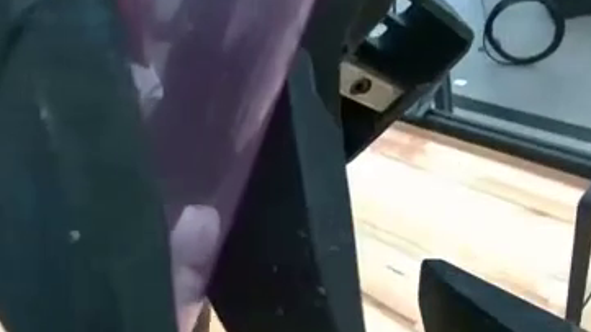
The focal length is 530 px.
the depth at the purple bottle located at (220, 103) in cm? Just the number.
Answer:
6.2
Depth reading at the spot at (401, 71) in cm? Just the number.
Answer:
13.8
Tell me which of the spot at (370, 267) and the spot at (305, 275) sits nearer to the lens.
Answer:
spot at (305, 275)
Which of these two is further from the camera: the spot at (212, 23), the spot at (549, 18)?
Answer:
spot at (549, 18)
